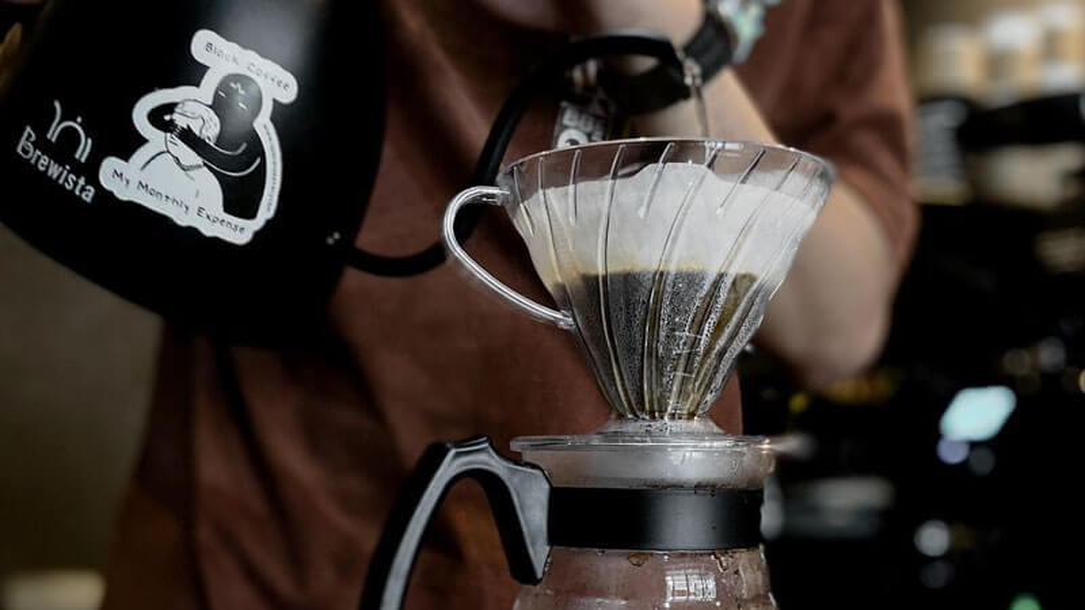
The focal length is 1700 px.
Hey, how wide's the glass pour-over dripper at 657,256?

11.2 centimetres

Estimate the white sticker on kettle at 209,144's real width, not how big it looks in the image.

5.9 centimetres

Which object, the glass pour-over dripper at 657,256 or the black wristband at 667,77, has more distance to the camera?

The black wristband

